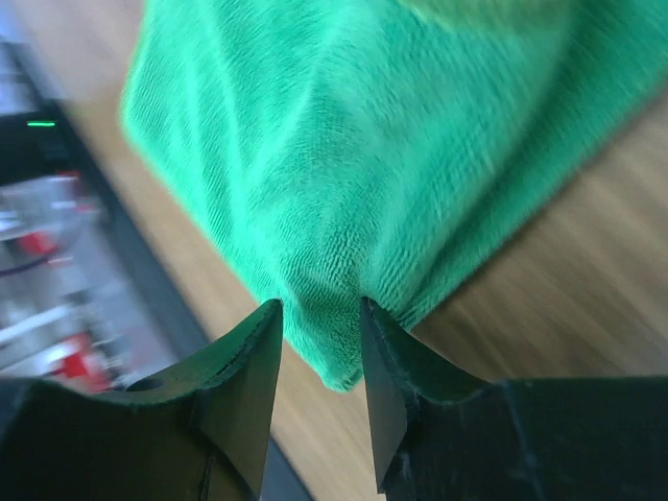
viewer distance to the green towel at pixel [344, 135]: 123 mm.
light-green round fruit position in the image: Not in this picture.
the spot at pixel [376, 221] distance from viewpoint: 126 mm.
